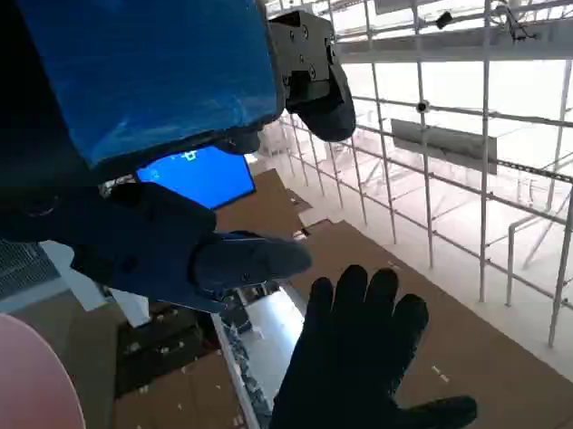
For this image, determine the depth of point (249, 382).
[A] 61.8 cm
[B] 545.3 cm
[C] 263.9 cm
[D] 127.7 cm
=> C
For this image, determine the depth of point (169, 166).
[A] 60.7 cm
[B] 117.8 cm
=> B
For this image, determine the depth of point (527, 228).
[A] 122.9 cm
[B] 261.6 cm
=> B
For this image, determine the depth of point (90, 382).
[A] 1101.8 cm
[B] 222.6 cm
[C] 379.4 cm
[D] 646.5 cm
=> B
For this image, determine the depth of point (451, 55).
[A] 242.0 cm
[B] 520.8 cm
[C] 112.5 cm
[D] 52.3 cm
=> A
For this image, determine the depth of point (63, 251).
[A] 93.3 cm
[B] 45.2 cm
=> A
